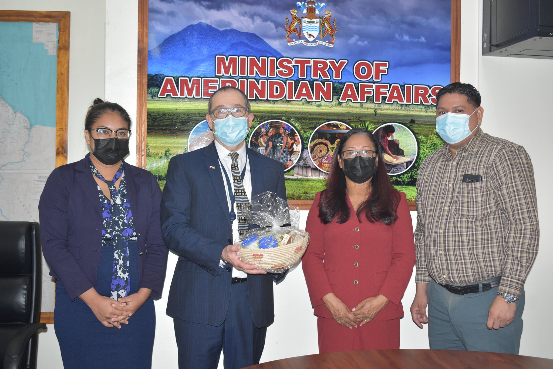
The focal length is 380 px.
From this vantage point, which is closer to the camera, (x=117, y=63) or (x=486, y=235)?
(x=486, y=235)

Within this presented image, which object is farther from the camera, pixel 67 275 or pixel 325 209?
pixel 325 209

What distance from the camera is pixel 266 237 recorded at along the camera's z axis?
5.67 feet

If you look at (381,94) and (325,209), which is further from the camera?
(381,94)

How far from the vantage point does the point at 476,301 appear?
2133mm

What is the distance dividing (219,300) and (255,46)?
6.16 ft

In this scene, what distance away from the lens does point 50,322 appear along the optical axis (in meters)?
2.93

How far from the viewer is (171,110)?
9.33 ft

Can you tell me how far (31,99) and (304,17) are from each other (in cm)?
217

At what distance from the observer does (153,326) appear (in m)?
2.17

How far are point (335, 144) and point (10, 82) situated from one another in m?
2.52

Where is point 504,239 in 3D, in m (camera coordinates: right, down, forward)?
(1.27, 0.30, 2.14)

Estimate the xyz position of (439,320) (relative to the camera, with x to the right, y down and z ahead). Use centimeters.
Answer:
(96, 81, 228)

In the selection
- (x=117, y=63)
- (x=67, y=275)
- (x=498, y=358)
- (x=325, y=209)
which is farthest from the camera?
(x=117, y=63)

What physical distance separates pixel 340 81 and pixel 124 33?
164cm

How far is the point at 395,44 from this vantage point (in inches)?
120

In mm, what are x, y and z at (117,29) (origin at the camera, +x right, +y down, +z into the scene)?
(-1147, -1123, 2779)

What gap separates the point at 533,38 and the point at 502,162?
1.15 meters

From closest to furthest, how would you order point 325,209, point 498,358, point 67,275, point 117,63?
point 498,358
point 67,275
point 325,209
point 117,63

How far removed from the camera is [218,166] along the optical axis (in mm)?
2117

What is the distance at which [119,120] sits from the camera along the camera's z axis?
6.95 feet

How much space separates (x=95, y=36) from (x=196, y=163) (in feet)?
5.42

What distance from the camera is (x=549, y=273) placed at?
311 cm
